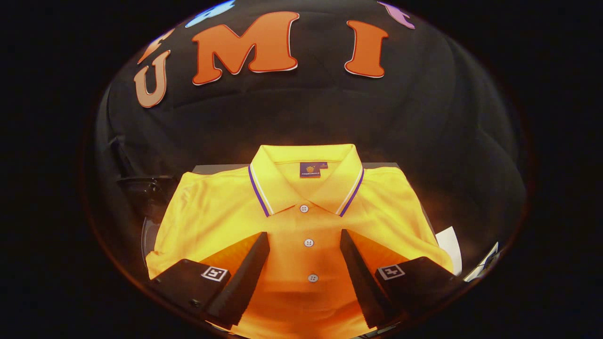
- camera range to pixel column 302, row 108: 48.7 cm.
- pixel column 333, row 96 z-depth: 45.5 cm.
- sensor-to-pixel column 370, row 71 distance: 37.2 cm.
